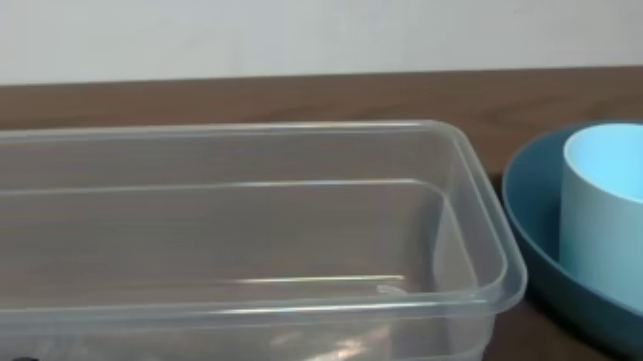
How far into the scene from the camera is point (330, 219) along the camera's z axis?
1.108 feet

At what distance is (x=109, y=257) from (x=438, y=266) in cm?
18.2

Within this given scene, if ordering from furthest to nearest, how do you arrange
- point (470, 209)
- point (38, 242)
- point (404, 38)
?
point (404, 38) → point (38, 242) → point (470, 209)

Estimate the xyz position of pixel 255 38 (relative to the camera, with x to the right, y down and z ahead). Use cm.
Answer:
(-6.2, -13.5, 58.8)

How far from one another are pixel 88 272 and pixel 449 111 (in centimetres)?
32.1

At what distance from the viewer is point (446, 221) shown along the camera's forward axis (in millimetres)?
309

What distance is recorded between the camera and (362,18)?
578 millimetres

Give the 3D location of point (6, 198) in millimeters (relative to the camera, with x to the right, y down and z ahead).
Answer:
(-165, 9, 327)

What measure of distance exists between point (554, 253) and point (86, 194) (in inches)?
10.28

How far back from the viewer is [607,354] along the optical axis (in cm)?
30.2

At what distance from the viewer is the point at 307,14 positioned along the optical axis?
1.890 feet

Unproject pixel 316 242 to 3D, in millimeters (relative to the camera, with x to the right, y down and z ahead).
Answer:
(-2, 34, 346)

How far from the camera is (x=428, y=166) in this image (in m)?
0.313

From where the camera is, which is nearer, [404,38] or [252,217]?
[252,217]

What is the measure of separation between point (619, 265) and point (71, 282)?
291 millimetres

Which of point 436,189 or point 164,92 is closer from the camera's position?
point 436,189

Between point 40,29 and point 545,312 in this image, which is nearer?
point 545,312

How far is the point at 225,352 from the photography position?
0.716ft

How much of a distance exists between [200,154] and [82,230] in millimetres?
83

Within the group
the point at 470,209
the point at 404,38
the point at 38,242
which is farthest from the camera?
the point at 404,38

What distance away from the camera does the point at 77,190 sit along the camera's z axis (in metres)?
0.326

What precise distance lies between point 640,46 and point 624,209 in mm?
403

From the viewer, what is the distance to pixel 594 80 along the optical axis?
57.9 centimetres
